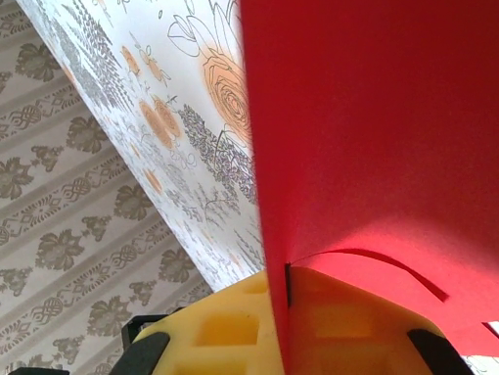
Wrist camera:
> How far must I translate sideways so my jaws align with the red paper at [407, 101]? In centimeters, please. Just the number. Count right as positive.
2.2
